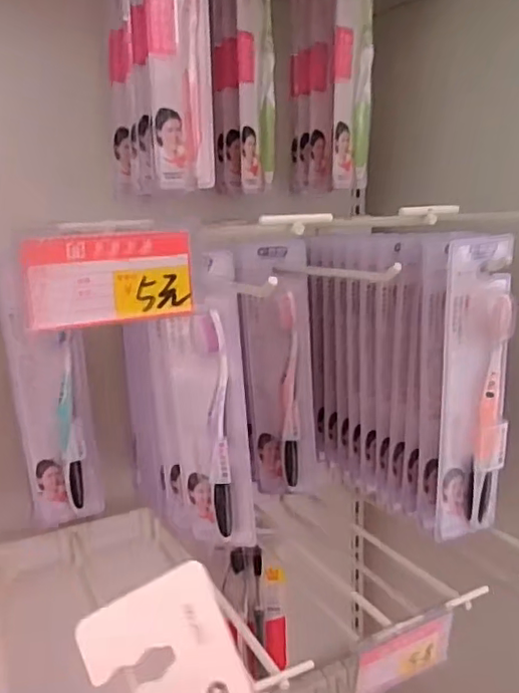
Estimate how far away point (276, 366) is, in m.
0.522
